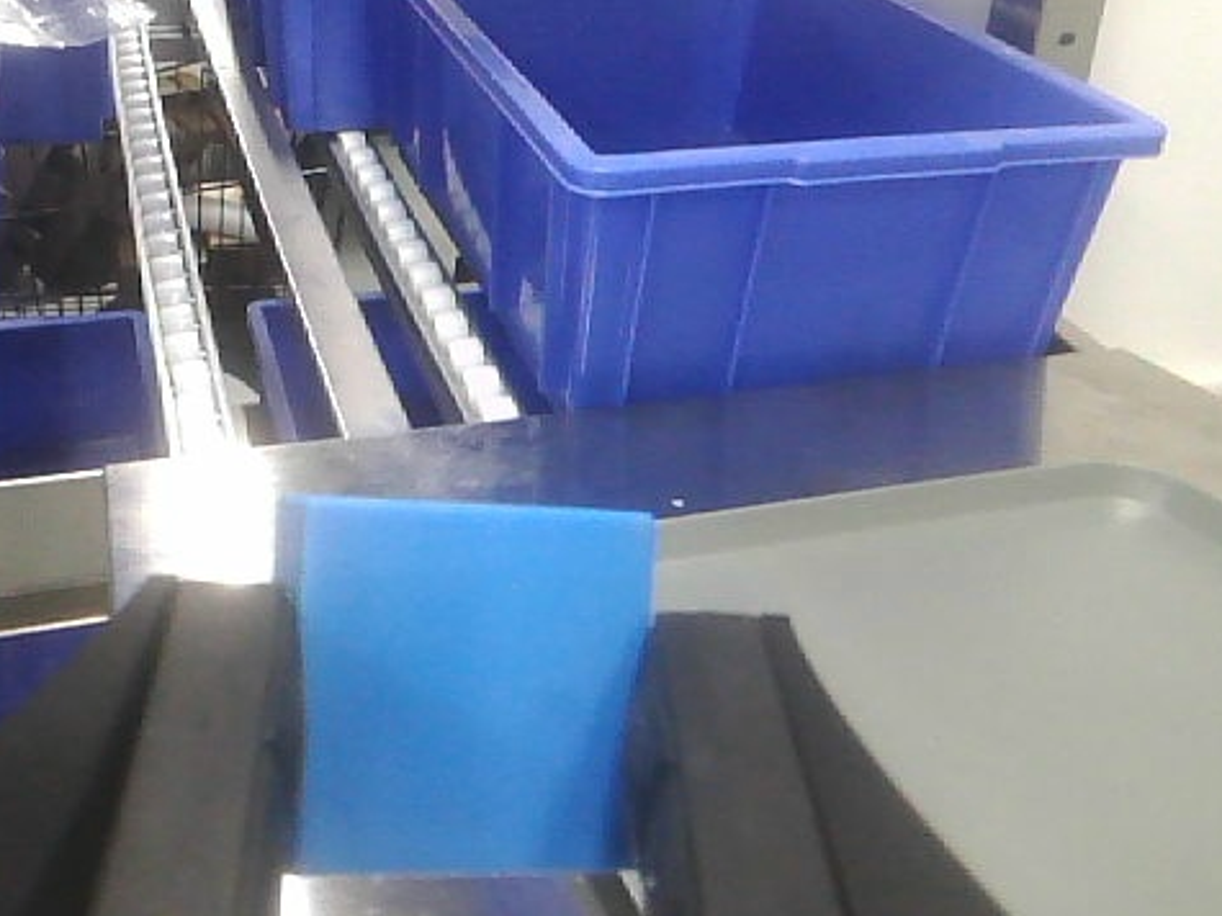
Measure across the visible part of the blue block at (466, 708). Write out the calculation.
True span ≈ 3.5 cm
Edge pixels: (463, 876), (471, 506)
Span in the image = √((471 - 463)² + (876 - 506)²) = 370 px
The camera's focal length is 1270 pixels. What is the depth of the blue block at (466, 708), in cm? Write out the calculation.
Distance = focal length × true span / span in the image = 1270 × 3.5 / 370 = 12.0 cm
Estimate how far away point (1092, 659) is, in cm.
49.1
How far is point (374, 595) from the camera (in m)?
0.115
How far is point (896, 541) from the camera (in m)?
0.566
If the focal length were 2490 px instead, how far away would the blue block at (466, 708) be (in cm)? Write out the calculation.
Distance = focal length × true span / span in the image = 2490 × 3.5 / 370 = 23.6 cm
